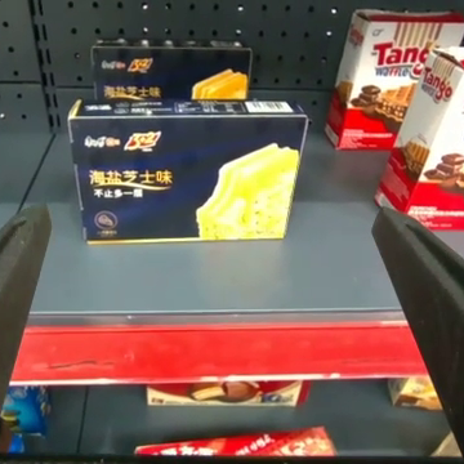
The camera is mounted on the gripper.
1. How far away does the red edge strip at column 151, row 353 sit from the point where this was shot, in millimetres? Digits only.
270
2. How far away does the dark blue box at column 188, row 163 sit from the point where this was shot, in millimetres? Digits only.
288
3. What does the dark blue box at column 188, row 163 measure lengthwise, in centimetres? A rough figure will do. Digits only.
15
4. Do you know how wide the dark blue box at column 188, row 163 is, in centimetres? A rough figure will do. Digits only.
10
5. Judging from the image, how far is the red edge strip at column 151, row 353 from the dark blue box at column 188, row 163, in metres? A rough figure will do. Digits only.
0.13
